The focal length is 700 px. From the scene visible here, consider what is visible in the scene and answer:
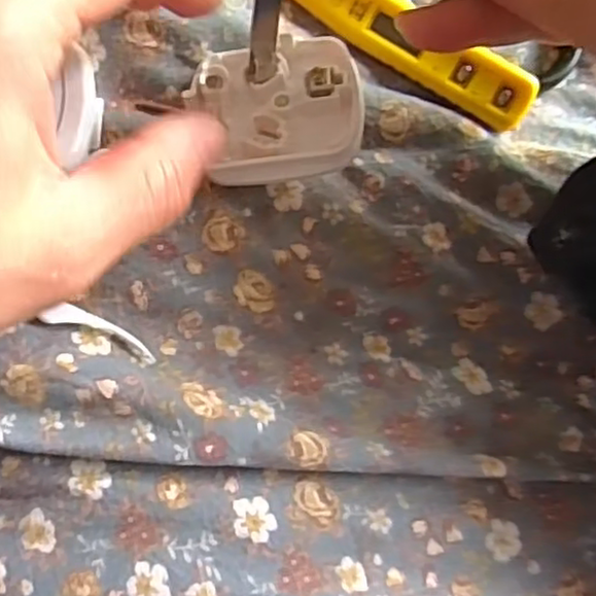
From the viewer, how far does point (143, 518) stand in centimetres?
19.8

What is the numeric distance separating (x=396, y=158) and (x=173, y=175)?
0.291 ft

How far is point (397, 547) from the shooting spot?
210 mm

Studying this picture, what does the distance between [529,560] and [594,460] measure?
0.040 metres

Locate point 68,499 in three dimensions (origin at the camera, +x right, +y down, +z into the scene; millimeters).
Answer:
(-65, 57, 197)

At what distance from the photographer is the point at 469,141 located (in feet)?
0.740

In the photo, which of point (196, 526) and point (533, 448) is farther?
point (533, 448)

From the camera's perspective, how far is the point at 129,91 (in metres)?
0.219

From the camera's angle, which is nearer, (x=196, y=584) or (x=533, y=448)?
(x=196, y=584)

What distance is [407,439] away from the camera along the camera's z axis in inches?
8.48

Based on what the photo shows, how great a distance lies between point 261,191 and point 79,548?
11.7cm

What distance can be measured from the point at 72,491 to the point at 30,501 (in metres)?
0.014

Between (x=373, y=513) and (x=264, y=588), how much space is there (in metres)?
0.038

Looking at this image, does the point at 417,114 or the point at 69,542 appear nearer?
the point at 69,542

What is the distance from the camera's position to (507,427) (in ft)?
0.729

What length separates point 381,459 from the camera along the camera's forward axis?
0.204m

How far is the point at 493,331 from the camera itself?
0.748ft

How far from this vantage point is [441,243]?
0.719ft

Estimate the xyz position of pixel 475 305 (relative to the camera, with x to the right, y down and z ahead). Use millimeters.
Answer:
(56, 2, 223)

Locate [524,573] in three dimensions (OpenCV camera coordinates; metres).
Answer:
(0.070, 0.085, 0.220)
